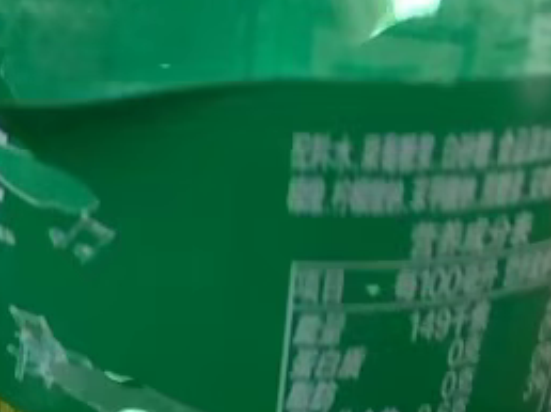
Operator: camera to the spot at (295, 398) distance pls
(Unit: cm) Leave out the unit.
Robot: 5.7
Operator: What's the camera depth reading for the spot at (9, 381) (cm)? Leave out the unit.
Robot: 5.9
Operator: Report the depth value at the spot at (509, 353). (Unit: cm) Leave out the unit.
Robot: 6.2
Operator: Along the viewing direction, how far away is the spot at (112, 378) (cm)? Leave out the unit.
Robot: 5.7
